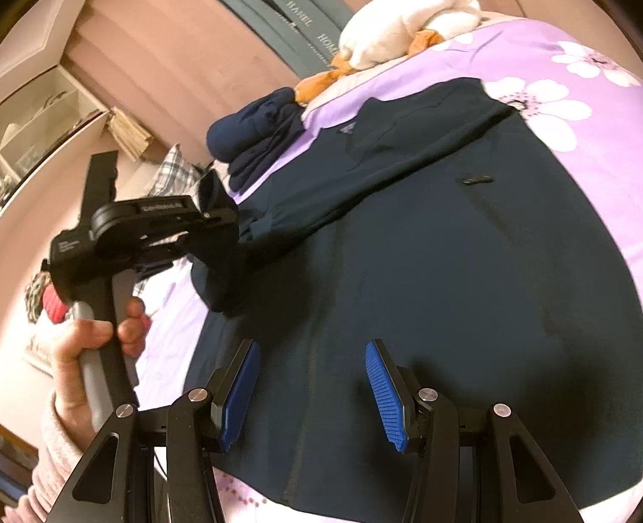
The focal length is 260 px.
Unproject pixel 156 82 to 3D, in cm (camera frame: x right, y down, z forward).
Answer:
(-98.7, -111.5, 106.8)

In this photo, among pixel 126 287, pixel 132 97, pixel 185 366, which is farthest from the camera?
pixel 132 97

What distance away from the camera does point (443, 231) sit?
0.19 metres

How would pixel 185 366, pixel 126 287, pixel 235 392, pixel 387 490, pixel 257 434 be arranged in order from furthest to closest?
1. pixel 185 366
2. pixel 257 434
3. pixel 126 287
4. pixel 387 490
5. pixel 235 392

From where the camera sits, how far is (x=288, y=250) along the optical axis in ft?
1.16

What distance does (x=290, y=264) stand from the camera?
32.3cm

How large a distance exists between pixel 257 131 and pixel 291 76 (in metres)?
0.78

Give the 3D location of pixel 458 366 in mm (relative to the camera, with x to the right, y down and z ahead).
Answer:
(80, 60, 128)

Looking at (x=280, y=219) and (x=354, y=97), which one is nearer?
(x=280, y=219)

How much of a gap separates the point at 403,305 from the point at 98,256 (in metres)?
0.21

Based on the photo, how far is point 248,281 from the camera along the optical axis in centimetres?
36.7

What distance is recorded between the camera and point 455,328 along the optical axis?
0.469 ft

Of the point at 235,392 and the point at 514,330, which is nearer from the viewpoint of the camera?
the point at 235,392

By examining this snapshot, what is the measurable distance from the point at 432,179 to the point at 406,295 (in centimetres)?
13.4

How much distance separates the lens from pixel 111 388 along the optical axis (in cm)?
9.9

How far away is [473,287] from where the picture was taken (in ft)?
0.49

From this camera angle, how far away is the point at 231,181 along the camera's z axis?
30.01 inches

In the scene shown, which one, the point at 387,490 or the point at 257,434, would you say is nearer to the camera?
the point at 387,490

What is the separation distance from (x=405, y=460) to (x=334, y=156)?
459 mm

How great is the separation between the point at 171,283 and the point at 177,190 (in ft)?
2.49

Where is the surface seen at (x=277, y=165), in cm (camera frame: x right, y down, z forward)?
(-11.9, -26.4, 67.3)

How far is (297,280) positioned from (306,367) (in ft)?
0.36

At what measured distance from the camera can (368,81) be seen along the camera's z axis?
536mm
